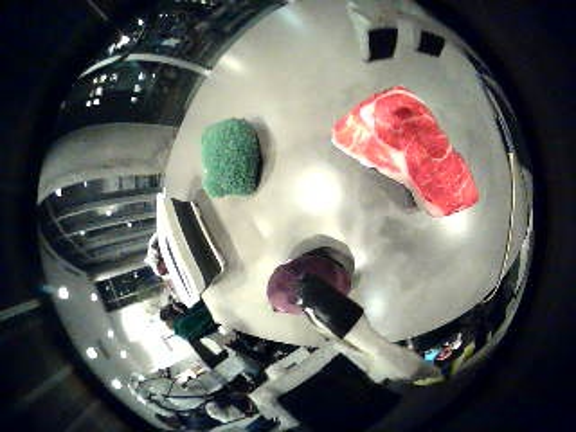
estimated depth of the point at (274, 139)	0.222 m.
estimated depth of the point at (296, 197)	0.215 m.
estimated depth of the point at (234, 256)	0.334 m.
